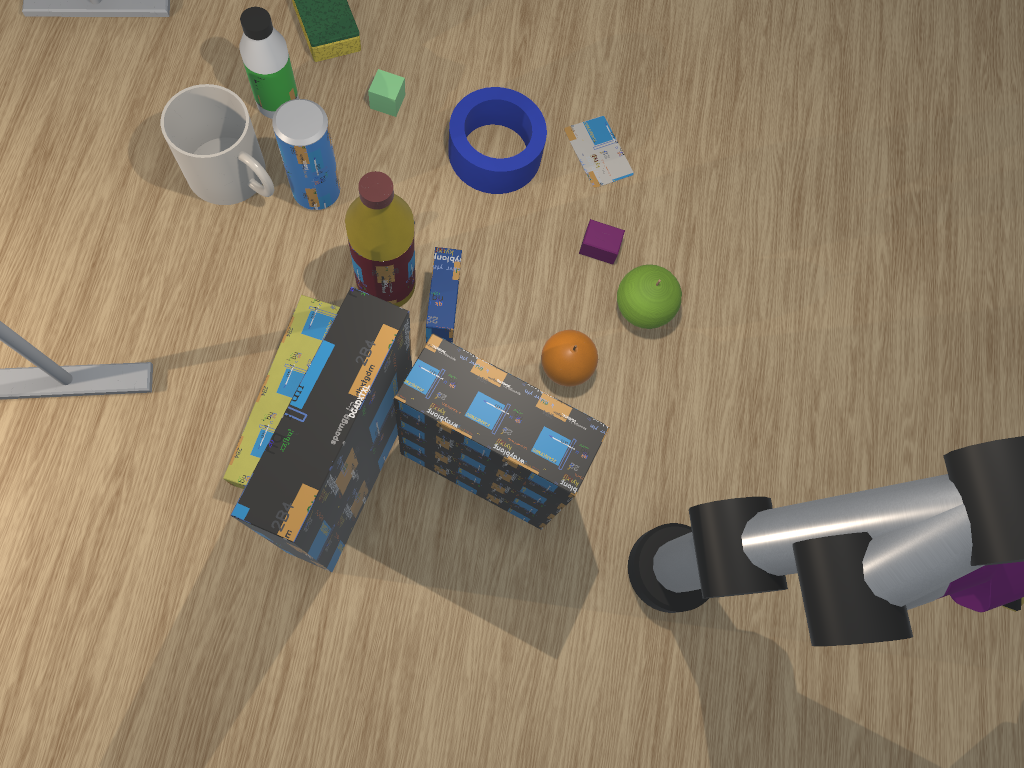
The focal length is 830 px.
**Let me know the depth of the box @ (443, 293). Reply in plain English.**
Looking through the camera, the box @ (443, 293) is about 84.1 centimetres away.

**Depth order question: does the card @ (598, 151) come after pixel (691, 704) going away from the camera?**
yes

**How distant is the box @ (443, 293) from the card @ (598, 151)? Reply in plain English.**
The Euclidean distance from the card @ (598, 151) to the box @ (443, 293) measures 29.1 centimetres.

**Estimate depth: pixel (392, 457). Reply in plain English.**
The camera sees pixel (392, 457) at a depth of 85.5 centimetres.

**Camera distance of pixel (328, 149)? Reply in plain English.**
Seen from the camera, pixel (328, 149) lies at a depth of 84.0 centimetres.

